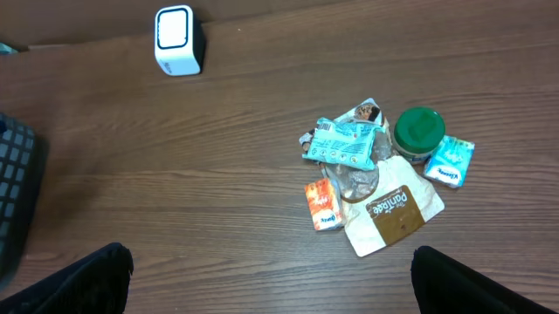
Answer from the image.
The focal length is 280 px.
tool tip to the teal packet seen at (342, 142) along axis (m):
0.350
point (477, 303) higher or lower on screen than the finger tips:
lower
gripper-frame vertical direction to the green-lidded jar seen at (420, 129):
down
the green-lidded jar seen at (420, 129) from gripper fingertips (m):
0.373
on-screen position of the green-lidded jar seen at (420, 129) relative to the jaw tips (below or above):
above
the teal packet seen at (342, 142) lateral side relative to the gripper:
right
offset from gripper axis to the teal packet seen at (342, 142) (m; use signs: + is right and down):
[0.102, 0.097]
